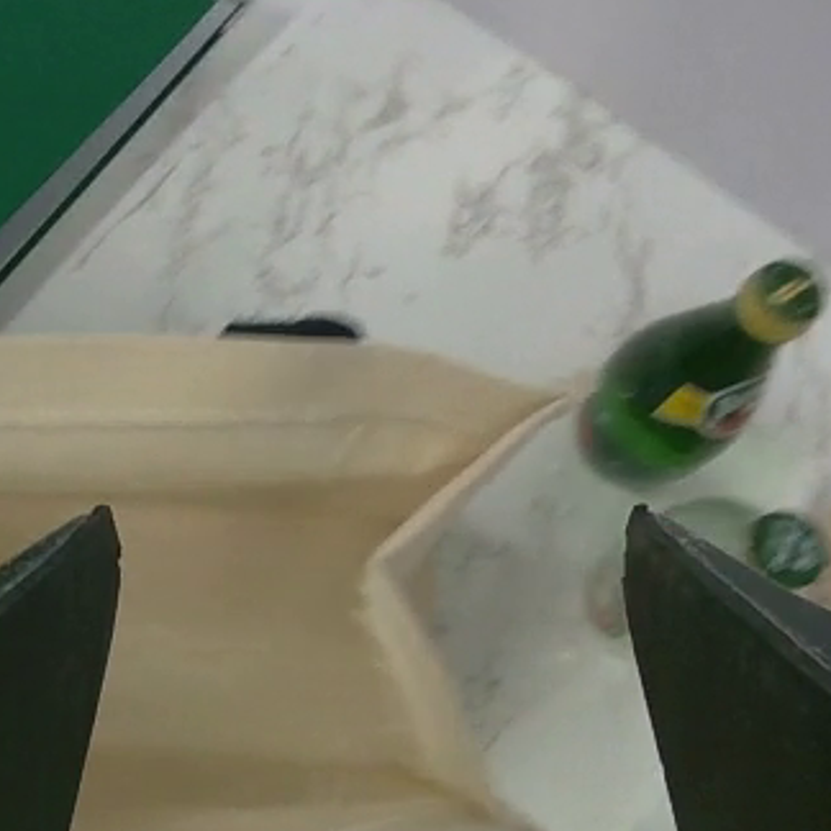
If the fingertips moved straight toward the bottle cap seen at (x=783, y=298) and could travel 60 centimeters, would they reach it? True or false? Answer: True.
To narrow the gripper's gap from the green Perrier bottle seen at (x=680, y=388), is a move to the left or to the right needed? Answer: right
